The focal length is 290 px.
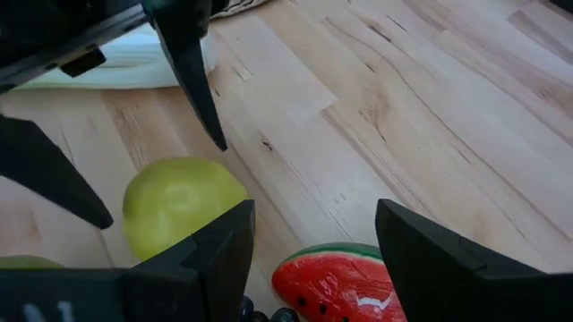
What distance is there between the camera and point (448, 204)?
209 mm

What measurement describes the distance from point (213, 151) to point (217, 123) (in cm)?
9.0

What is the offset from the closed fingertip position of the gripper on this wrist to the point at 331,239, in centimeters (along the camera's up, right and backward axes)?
(-3.7, 1.8, -9.8)

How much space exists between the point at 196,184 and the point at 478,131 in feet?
0.71

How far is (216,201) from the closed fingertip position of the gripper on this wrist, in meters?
0.08

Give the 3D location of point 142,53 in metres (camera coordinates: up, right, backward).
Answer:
(0.091, -0.125, -0.243)

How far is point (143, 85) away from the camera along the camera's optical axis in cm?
26.1

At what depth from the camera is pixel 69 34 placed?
0.13m

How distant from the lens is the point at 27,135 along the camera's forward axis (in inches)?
5.41

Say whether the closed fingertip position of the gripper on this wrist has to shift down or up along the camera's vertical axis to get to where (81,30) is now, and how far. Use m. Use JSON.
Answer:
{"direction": "up", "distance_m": 0.079}

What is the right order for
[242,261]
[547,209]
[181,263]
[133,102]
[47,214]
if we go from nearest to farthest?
1. [181,263]
2. [242,261]
3. [547,209]
4. [47,214]
5. [133,102]

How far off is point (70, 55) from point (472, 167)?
0.26m

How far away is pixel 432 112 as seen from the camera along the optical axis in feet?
0.79

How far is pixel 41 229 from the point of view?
9.04 inches

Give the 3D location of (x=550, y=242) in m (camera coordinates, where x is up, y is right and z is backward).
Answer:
(-0.054, 0.173, -0.193)

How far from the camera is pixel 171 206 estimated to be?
0.509 feet

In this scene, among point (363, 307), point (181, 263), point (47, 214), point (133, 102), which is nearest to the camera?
point (181, 263)

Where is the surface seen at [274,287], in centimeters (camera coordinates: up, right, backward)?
(-8.3, -1.1, -19.1)

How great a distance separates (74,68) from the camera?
0.14 meters

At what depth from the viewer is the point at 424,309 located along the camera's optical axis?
0.07 metres

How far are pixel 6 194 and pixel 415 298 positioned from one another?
323mm

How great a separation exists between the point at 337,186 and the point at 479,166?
0.11 metres

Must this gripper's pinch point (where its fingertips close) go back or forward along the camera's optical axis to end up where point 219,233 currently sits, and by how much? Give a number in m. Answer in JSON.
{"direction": "back", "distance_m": 0.032}

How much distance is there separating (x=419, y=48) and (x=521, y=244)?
0.18 m

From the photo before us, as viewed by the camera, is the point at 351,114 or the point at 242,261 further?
the point at 351,114

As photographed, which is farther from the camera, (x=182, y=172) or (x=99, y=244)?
(x=99, y=244)
